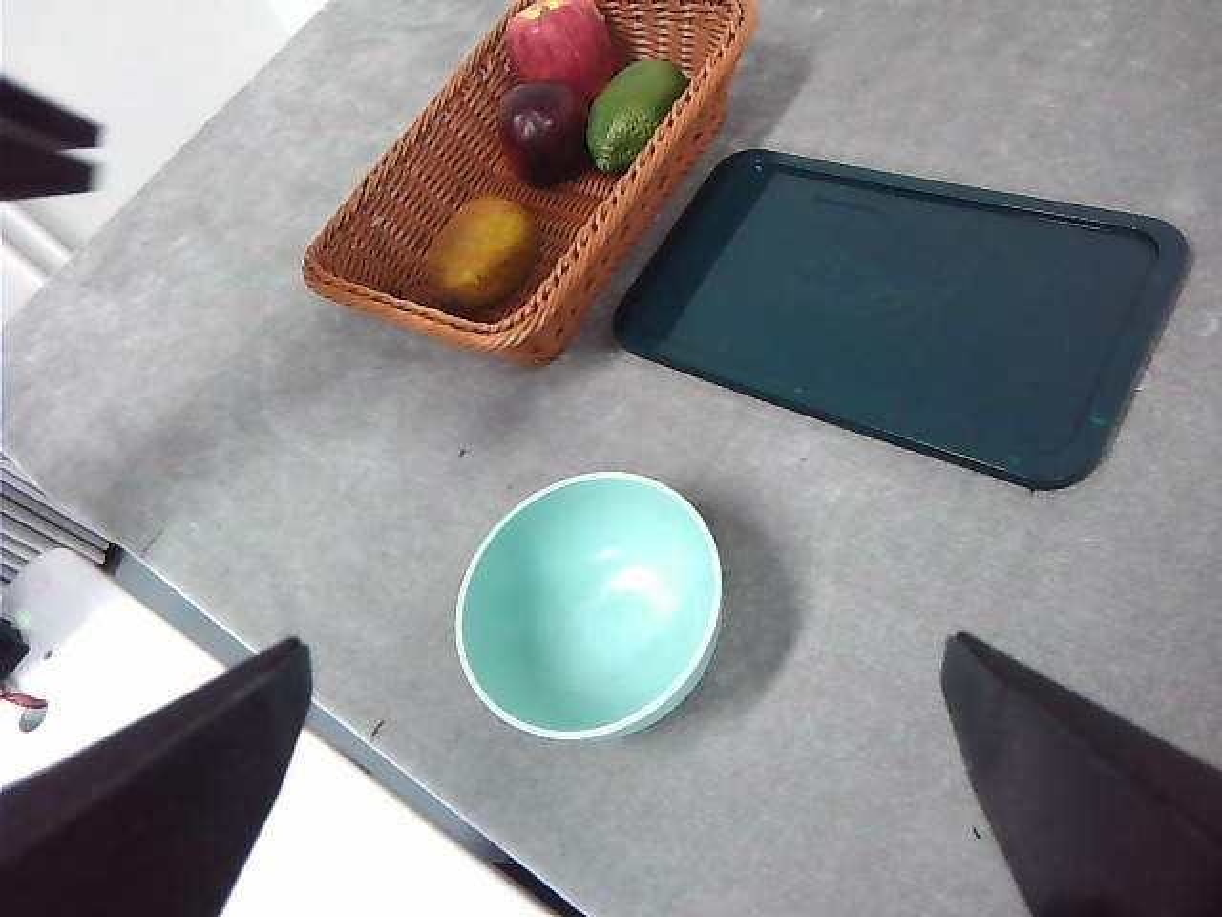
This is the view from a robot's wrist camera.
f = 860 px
longest extent of the flat dark teal tray ... 268 mm
distance the flat dark teal tray at column 898, row 308 to the mottled grey desk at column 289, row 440 ... 376 mm
which farther the mottled grey desk or the flat dark teal tray ... The mottled grey desk
